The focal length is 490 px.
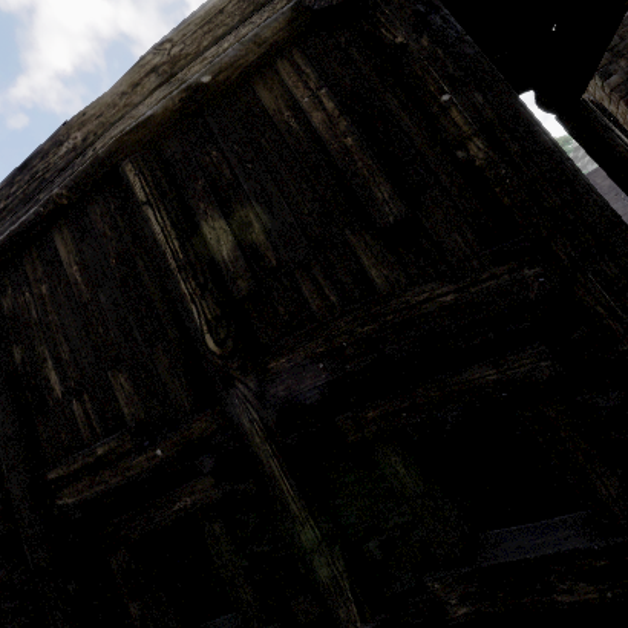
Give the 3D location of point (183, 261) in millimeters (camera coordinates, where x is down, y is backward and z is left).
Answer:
(-431, -3838, 1070)

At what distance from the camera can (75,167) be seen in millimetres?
4274

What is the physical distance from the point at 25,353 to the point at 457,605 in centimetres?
412

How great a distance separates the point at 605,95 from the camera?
763 inches

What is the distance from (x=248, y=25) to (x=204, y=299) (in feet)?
7.19

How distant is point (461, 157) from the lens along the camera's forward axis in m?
3.32

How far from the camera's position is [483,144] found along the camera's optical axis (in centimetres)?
321

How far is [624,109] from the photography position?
1862 centimetres

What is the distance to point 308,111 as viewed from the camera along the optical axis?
143 inches

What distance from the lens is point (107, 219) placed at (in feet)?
13.9

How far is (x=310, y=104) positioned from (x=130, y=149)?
1652 millimetres

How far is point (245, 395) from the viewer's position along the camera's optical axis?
365 cm

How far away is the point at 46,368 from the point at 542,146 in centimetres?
436

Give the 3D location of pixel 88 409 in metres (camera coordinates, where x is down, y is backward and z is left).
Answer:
(0.86, -4.22, 2.05)

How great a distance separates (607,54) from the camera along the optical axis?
18.4 metres

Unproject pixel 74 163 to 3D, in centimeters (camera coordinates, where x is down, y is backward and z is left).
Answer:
(-143, -433, 227)
